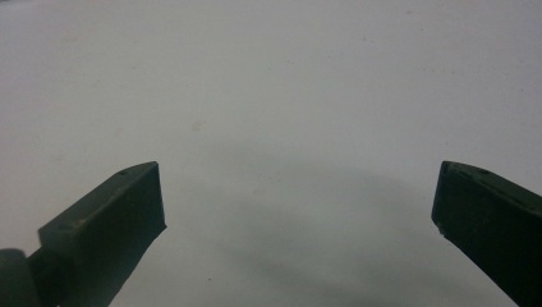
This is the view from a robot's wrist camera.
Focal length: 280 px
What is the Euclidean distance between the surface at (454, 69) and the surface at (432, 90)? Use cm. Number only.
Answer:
2.6
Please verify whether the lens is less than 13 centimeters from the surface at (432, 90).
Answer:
no
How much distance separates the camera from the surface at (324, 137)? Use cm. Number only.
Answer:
15.2
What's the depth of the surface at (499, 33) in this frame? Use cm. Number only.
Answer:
19.2
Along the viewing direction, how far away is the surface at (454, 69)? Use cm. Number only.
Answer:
17.5
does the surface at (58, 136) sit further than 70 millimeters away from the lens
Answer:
yes
